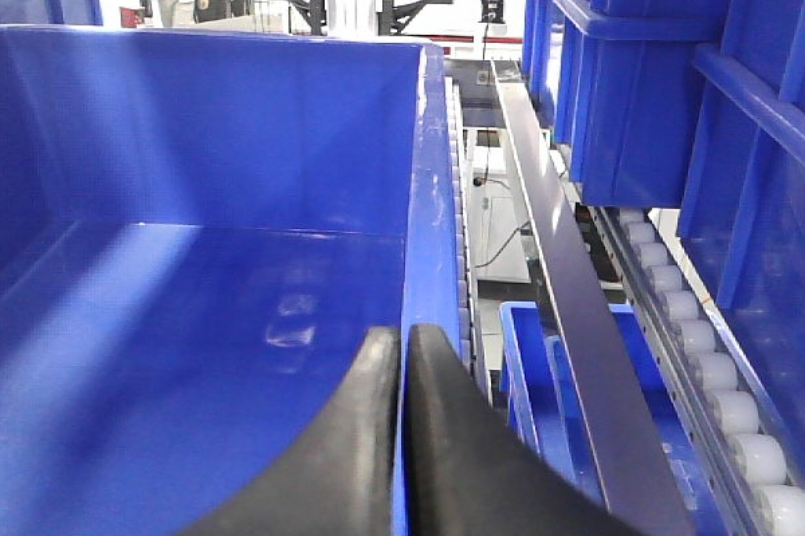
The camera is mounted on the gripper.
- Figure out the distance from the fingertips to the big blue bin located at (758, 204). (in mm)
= 405
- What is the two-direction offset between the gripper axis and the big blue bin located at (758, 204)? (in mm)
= right 240, down 87
